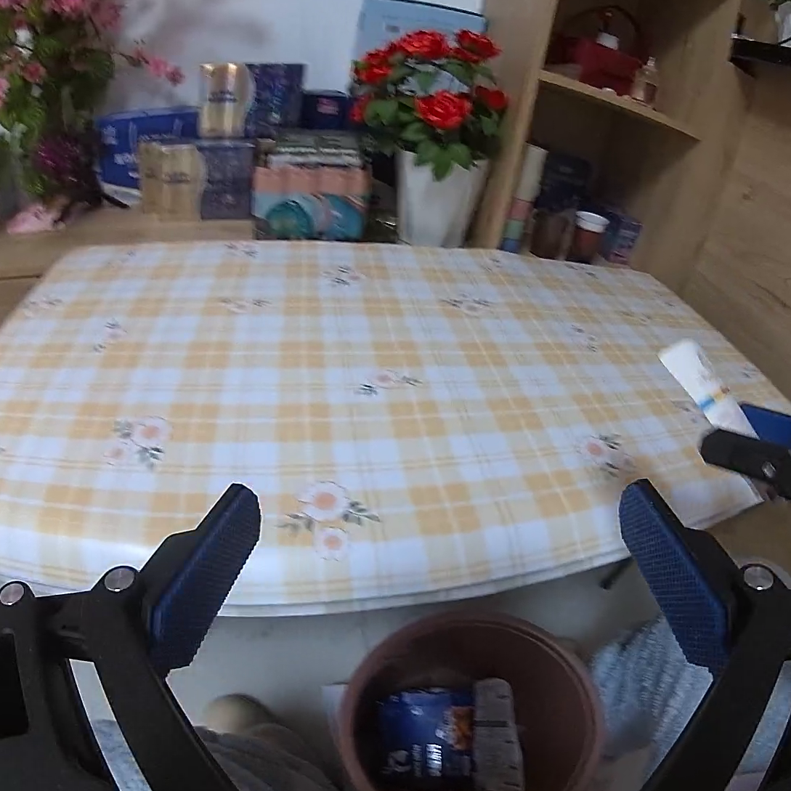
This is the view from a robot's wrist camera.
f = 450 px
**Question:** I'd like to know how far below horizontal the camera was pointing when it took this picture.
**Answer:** 40 degrees

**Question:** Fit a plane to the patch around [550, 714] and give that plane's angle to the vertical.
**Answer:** 4 degrees

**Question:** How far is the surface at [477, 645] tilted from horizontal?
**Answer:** 88 degrees

